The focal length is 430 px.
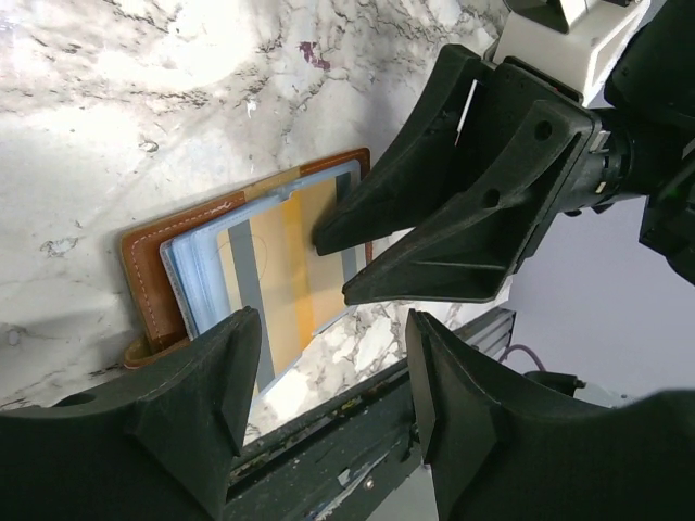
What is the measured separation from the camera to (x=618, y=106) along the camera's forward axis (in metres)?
0.232

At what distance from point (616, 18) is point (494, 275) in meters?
0.119

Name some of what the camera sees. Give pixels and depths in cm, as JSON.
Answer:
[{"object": "card", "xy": [277, 282], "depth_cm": 20.7}]

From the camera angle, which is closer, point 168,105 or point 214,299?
point 168,105

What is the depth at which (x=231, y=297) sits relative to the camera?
0.182 meters

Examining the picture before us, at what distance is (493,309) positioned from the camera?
67.0cm

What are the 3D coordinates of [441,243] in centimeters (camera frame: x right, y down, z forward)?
(4.2, -1.0, 19.9)

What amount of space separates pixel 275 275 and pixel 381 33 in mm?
164

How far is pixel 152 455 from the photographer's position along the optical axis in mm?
69

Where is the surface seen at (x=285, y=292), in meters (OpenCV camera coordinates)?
(-0.033, 0.013, 0.214)

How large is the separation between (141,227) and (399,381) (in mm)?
304

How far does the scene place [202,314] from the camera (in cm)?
17.1

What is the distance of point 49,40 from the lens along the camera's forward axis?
121 millimetres

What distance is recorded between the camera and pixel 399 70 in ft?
0.922

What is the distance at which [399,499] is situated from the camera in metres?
0.464

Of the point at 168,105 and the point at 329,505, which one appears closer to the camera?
the point at 168,105

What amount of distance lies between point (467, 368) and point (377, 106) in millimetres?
217

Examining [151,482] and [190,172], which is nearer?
[151,482]
